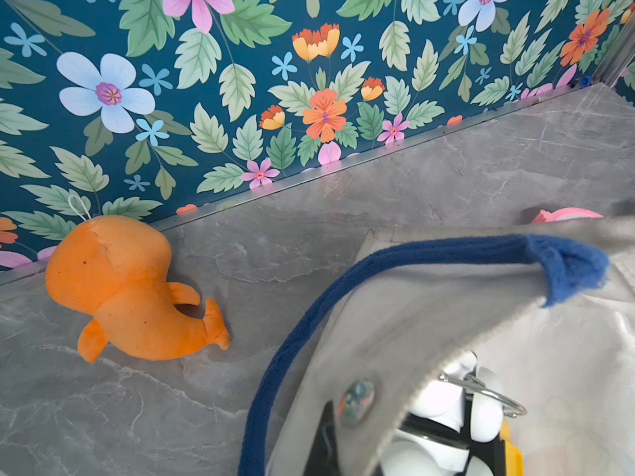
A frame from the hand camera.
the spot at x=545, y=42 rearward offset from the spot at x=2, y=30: 17.9 cm.
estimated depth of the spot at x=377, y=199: 47.4 cm.
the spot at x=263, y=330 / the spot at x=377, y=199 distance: 24.9 cm.
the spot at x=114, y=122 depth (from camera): 39.9 cm.
